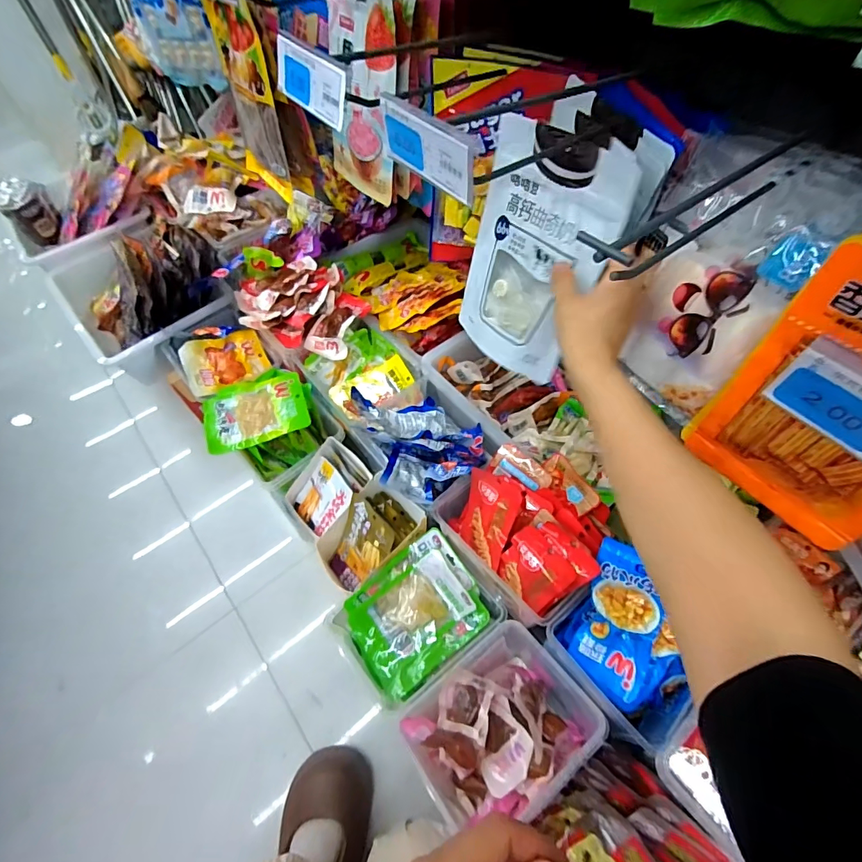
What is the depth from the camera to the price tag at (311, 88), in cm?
36.7
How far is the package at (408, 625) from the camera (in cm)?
60.1
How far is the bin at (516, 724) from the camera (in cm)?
54.1
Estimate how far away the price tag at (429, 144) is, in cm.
30.6
